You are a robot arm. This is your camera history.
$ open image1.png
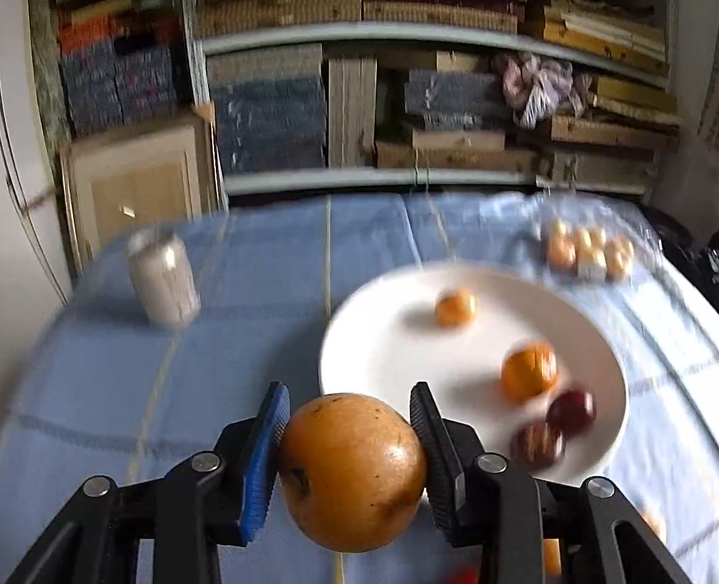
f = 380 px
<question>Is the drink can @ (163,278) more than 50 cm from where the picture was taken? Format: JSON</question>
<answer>{"result": false}</answer>
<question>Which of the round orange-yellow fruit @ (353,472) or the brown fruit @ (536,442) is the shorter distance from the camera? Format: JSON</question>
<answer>{"result": "round orange-yellow fruit"}</answer>
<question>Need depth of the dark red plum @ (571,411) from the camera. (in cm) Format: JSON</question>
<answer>{"result_cm": 23.1}</answer>
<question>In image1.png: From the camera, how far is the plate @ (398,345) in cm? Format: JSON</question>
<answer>{"result_cm": 33.4}</answer>
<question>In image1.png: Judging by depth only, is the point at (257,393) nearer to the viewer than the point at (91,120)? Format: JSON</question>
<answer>{"result": true}</answer>
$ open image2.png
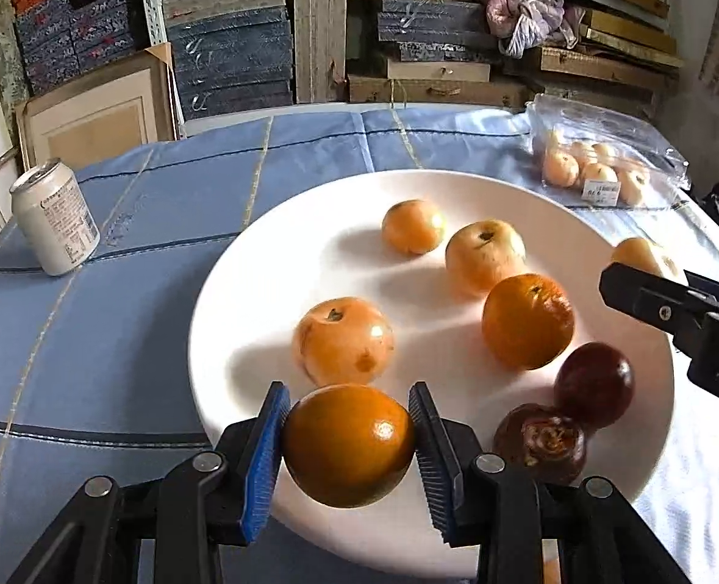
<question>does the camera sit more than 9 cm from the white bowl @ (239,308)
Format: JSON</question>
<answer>{"result": true}</answer>
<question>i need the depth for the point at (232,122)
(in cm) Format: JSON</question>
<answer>{"result_cm": 110.6}</answer>
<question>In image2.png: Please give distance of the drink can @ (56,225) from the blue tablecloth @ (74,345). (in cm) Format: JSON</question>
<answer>{"result_cm": 10.5}</answer>
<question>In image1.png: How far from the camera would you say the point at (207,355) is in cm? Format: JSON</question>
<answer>{"result_cm": 33.4}</answer>
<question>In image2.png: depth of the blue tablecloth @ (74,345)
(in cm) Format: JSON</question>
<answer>{"result_cm": 20.0}</answer>
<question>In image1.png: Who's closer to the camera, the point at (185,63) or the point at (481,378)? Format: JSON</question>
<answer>{"result": "point at (481,378)"}</answer>
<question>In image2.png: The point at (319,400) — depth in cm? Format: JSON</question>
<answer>{"result_cm": 9.8}</answer>
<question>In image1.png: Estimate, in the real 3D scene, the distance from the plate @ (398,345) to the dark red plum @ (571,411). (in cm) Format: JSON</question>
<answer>{"result_cm": 16.1}</answer>
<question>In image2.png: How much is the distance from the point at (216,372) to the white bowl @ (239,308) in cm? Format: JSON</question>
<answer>{"result_cm": 4.5}</answer>
